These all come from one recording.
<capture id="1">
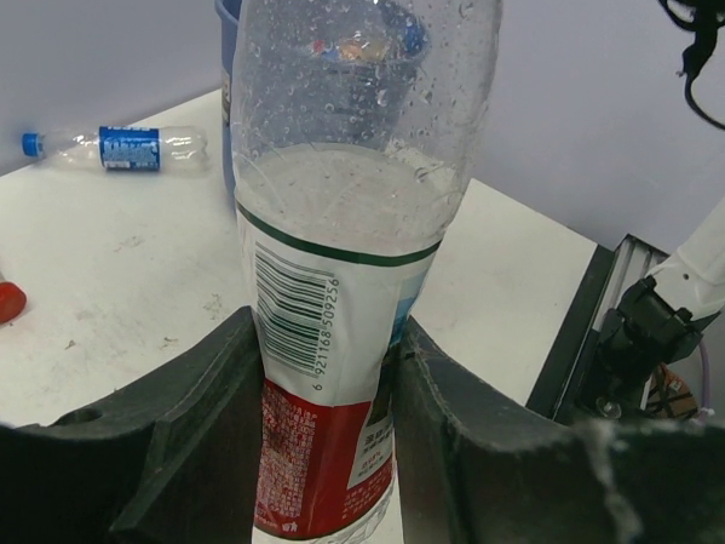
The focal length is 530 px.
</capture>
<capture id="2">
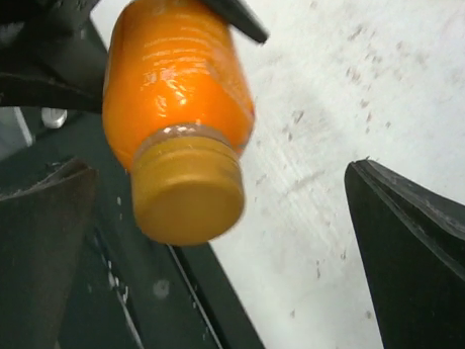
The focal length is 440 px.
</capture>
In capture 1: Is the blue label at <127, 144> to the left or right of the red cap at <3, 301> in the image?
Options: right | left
right
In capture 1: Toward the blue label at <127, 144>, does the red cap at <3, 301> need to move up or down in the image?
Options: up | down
up
